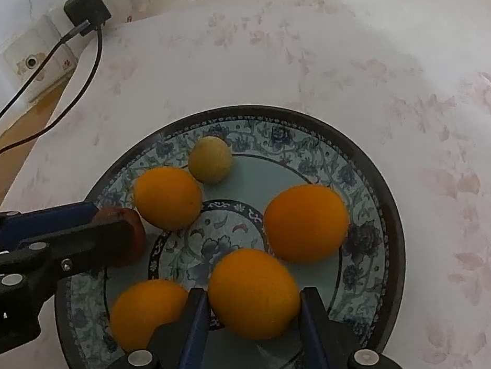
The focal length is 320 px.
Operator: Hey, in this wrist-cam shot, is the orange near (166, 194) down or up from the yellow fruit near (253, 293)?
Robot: up
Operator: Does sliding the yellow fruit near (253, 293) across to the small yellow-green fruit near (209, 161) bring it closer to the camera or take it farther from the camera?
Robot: farther
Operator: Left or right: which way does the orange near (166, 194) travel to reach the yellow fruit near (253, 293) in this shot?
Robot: right
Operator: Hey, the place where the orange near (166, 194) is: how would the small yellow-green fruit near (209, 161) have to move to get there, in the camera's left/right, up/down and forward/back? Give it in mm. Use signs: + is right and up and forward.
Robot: [-18, -17, -14]
